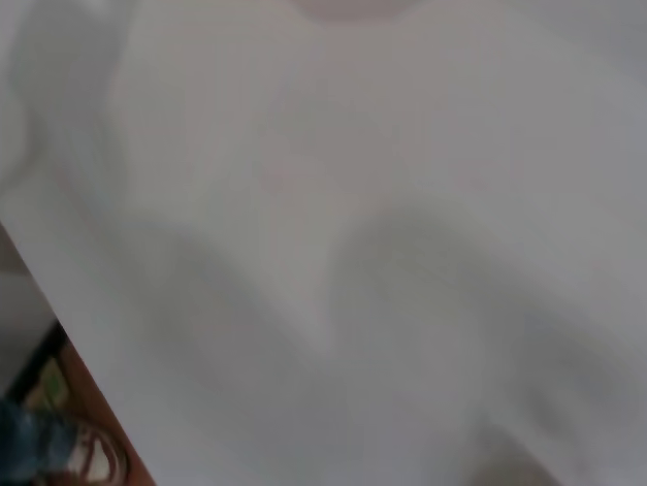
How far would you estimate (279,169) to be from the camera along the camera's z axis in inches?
12.73

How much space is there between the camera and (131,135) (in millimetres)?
390

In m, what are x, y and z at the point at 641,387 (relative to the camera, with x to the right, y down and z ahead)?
(0.113, 0.051, 0.223)

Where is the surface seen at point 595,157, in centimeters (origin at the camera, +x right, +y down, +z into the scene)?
(10.6, -3.3, 24.3)

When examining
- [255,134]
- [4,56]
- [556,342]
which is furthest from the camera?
[4,56]

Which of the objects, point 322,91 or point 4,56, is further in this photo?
point 4,56

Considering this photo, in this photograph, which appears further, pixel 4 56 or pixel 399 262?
pixel 4 56

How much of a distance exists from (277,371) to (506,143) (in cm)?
15.1

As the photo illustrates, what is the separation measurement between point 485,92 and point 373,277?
0.311 feet

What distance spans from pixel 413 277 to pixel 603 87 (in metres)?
0.107

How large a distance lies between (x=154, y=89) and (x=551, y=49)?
0.235 metres

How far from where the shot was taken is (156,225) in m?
0.365

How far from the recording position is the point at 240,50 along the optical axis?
1.159 feet

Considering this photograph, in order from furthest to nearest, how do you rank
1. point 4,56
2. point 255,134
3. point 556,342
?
point 4,56
point 255,134
point 556,342

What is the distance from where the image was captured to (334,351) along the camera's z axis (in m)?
0.290

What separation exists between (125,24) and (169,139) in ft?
0.324

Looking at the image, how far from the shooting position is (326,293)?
297 millimetres

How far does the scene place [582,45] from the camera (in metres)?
0.253

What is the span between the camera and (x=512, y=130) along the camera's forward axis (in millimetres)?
262

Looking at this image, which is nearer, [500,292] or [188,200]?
[500,292]

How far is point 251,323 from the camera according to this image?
0.318 m

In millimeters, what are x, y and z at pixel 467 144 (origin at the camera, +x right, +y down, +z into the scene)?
(63, -43, 271)

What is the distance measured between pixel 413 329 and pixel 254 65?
172 millimetres
